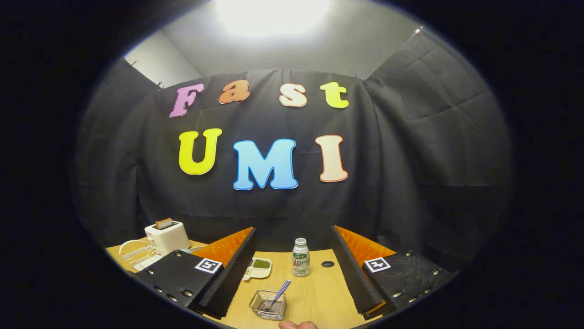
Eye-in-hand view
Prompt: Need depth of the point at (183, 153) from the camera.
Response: 70.1 centimetres

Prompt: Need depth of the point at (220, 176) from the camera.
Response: 73.0 centimetres

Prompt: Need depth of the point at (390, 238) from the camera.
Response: 63.1 centimetres

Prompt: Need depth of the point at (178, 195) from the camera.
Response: 67.3 centimetres

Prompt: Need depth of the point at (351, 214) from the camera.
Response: 77.5 centimetres

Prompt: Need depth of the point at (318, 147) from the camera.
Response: 81.0 centimetres

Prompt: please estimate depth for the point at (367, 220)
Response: 75.9 centimetres

